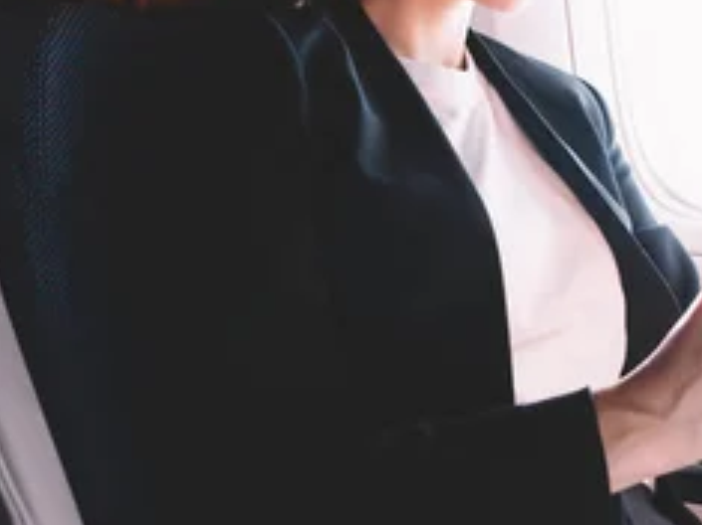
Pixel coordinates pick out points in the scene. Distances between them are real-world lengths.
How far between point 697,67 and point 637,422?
121cm

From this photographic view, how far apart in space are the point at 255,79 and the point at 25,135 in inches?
9.1

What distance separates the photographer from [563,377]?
1.16m

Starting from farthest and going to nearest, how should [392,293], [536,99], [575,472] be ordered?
[536,99] > [392,293] > [575,472]

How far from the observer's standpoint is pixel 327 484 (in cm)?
93

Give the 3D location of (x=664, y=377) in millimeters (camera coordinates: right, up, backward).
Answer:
(238, -87, -899)

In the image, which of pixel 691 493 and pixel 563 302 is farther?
pixel 691 493

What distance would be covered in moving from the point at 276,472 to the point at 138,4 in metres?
0.57

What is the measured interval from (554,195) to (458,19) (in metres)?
0.23

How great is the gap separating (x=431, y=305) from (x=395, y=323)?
1.4 inches

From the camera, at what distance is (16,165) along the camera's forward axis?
1165 millimetres

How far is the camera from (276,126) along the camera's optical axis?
3.47ft

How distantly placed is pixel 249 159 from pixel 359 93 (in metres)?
0.14

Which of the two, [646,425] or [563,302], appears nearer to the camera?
[646,425]

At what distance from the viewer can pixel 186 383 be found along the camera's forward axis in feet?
3.37

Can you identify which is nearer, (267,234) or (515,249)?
(267,234)

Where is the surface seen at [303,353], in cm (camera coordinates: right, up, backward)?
(-4, -7, -97)

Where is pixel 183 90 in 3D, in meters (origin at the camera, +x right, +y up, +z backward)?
(-0.16, 0.17, -1.15)

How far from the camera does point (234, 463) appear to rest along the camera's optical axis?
989 millimetres

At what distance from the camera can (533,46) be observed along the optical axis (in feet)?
6.53

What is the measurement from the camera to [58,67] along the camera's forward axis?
45.0 inches

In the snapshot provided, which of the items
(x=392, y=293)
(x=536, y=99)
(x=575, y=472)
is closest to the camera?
(x=575, y=472)

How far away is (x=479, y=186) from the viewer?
3.99ft
